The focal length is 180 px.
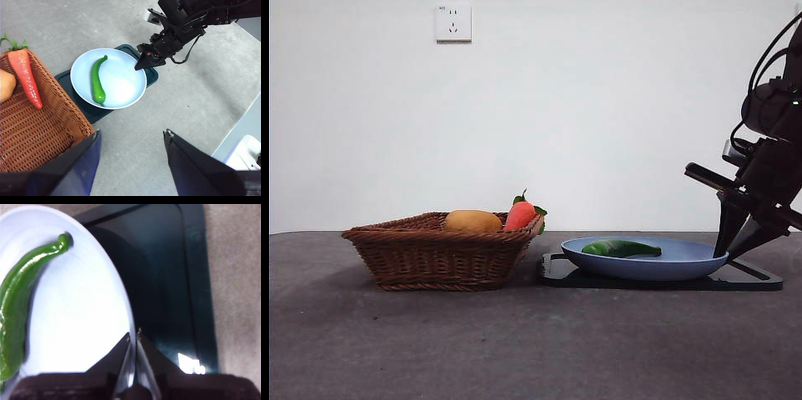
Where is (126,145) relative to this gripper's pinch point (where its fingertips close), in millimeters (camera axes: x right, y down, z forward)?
(-16, 86, 305)

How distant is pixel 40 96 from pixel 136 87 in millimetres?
246

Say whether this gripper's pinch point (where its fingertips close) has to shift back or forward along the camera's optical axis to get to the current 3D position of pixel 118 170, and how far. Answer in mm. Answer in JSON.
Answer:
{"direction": "forward", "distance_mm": 274}

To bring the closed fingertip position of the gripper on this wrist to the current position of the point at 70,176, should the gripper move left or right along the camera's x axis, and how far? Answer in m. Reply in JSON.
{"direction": "left", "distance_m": 0.028}

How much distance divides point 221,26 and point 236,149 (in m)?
0.532

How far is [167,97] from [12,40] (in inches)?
18.59

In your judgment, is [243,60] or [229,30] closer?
[243,60]

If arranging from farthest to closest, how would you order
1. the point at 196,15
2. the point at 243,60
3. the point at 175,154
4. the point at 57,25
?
the point at 243,60 > the point at 57,25 > the point at 196,15 > the point at 175,154

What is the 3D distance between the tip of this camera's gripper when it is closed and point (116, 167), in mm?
306

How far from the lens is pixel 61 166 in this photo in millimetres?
82

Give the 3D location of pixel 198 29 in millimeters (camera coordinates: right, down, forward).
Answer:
(137, -145, 391)

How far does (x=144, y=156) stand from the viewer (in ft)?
1.421

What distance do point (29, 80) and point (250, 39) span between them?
829 mm

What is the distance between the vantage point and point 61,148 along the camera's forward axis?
39.7 cm

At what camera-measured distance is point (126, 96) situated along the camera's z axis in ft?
1.662

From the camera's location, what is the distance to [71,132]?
1.329ft

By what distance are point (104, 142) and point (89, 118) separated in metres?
0.070

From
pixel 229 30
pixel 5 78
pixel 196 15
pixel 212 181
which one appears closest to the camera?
pixel 212 181

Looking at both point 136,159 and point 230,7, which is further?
point 136,159

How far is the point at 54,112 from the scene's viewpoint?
43.0 centimetres

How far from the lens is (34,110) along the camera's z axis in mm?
425

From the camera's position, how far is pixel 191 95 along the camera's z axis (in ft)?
1.844

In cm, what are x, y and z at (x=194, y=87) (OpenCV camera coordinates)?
(19.2, -3.5, 58.2)

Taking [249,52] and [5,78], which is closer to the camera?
[5,78]

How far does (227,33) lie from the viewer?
2.516 ft

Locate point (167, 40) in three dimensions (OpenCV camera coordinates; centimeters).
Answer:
(7.8, -13.2, 42.6)

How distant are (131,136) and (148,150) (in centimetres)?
5.2
